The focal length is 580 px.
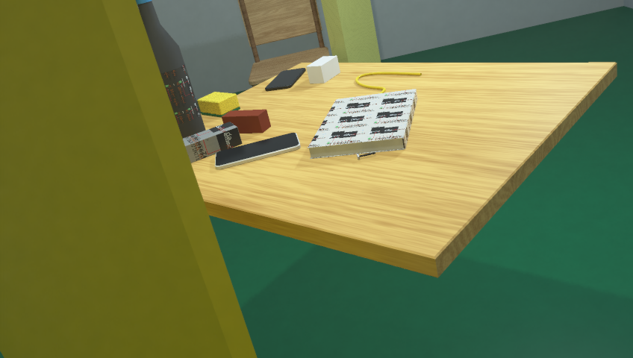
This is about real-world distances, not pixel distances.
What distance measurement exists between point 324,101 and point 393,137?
1.145ft

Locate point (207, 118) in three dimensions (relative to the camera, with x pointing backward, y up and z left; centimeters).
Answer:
(-132.9, 14.0, 25.0)

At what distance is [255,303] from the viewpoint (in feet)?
6.606

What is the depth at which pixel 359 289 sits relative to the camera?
1.959 m

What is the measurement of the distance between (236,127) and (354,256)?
3.753 ft

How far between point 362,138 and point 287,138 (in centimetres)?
17.4

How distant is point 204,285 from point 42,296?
0.403 meters

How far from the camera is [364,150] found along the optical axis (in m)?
0.955

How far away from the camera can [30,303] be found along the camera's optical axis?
758 mm

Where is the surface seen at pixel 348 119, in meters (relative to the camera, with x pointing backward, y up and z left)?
(-1.055, 0.109, -0.059)

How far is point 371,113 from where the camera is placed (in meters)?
1.058

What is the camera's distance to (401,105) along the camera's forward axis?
106.2 centimetres

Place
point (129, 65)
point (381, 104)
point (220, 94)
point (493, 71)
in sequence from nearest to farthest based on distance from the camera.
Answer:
1. point (129, 65)
2. point (381, 104)
3. point (493, 71)
4. point (220, 94)

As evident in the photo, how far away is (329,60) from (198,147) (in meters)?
0.456

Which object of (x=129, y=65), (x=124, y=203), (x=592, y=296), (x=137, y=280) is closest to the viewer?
(x=129, y=65)

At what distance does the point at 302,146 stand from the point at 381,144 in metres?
0.165

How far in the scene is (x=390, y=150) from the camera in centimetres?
94.3

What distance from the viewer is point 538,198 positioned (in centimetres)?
223.3

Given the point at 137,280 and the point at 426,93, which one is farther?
the point at 426,93

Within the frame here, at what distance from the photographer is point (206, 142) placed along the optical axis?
3.576ft

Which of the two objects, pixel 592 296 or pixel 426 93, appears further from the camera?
pixel 592 296

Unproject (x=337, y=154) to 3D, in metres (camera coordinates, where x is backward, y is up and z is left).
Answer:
(-0.971, 0.041, -0.036)
